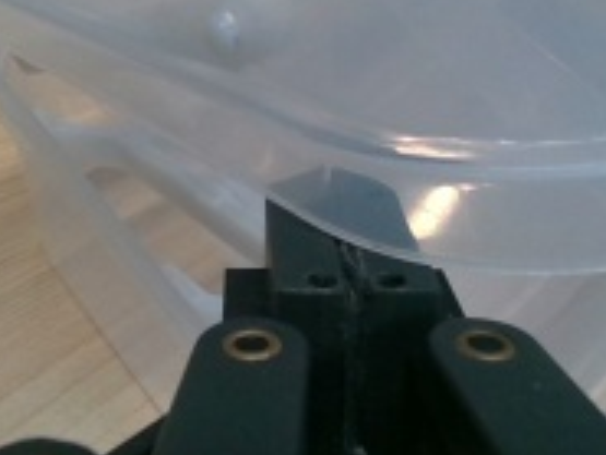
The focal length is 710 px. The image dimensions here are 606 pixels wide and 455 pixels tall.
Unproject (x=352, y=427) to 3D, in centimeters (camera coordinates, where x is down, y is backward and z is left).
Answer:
(2.3, -8.4, -0.6)

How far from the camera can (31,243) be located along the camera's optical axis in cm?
26.1

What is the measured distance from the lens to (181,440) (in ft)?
0.200

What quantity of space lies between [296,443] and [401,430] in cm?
2.6

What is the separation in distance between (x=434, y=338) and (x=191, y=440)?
2.9 centimetres

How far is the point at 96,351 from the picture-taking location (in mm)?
246

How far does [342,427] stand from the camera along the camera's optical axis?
0.084 meters

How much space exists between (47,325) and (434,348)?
0.201 m

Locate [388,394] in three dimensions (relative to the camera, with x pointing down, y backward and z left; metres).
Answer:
(0.019, -0.084, -0.010)

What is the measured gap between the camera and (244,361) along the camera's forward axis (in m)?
0.072

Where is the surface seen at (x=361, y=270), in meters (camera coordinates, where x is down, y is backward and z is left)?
(0.005, -0.090, -0.007)

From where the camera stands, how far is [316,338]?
0.274 ft

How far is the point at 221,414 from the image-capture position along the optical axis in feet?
0.211

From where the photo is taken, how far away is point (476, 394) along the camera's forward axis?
68 mm

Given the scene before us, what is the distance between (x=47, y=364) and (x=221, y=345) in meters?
0.186

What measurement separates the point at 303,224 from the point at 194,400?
4.4 centimetres

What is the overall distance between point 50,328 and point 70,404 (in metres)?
0.028

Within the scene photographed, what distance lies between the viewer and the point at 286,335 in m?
0.077
